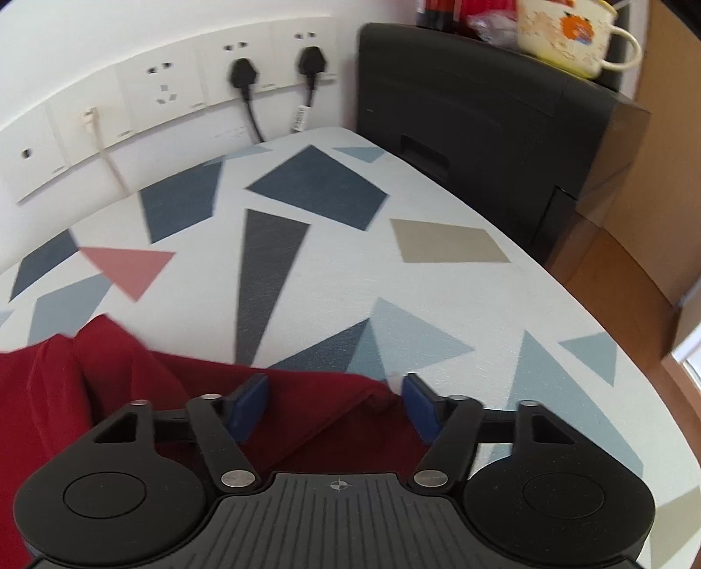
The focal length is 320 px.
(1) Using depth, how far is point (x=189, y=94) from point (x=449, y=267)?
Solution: The distance is about 0.319 meters.
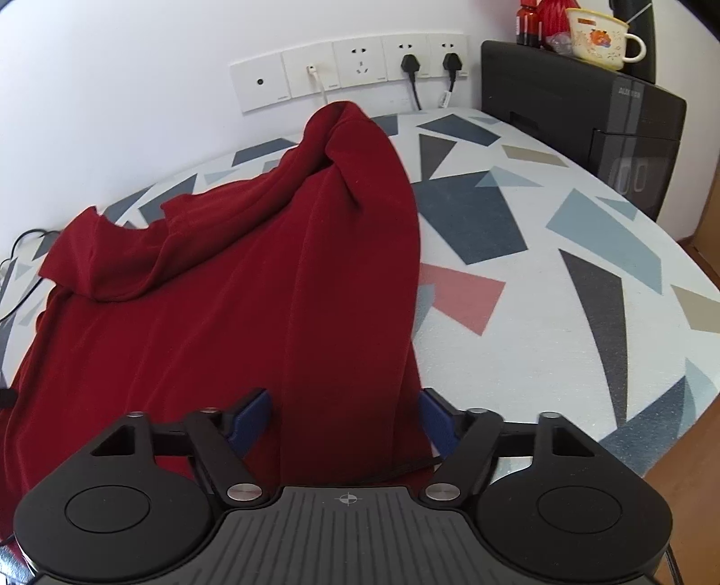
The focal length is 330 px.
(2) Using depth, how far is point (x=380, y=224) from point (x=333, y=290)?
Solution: The distance is about 0.061 meters.
